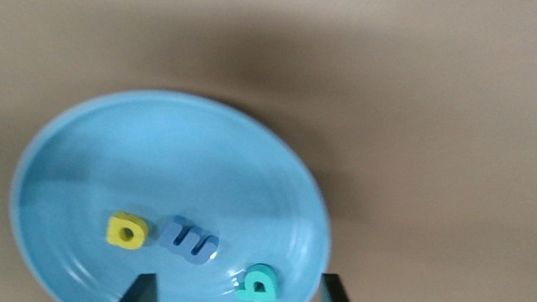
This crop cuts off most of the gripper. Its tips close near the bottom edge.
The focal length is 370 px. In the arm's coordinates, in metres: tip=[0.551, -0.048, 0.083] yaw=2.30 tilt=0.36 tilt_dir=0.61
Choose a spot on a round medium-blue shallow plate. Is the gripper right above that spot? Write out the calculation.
Round medium-blue shallow plate: pixel (145, 145)
Spot straight below the gripper: (251, 190)
Offset right in the picture ≈ -0.065 m
Offset up in the picture ≈ 0.031 m
Picture right, in the arm's axes = (cos(yaw), sin(yaw)) = (cos(2.30), sin(2.30)) = (-0.666, 0.746)
Picture up, in the arm's axes = (-sin(yaw), cos(yaw)) = (-0.746, -0.666)
Move = offset right · picture right + offset up · picture up = -0.065 · (-0.666, 0.746) + 0.031 · (-0.746, -0.666) = (0.020, -0.069) m
Goal = tip + move = (0.551, -0.048) + (0.020, -0.069) = (0.571, -0.117) m
Distance to move = √(0.020² + (-0.069)²) = 0.072 m
Lined up (within 0.02 m)? 0.072 ≥ 0.02, so no
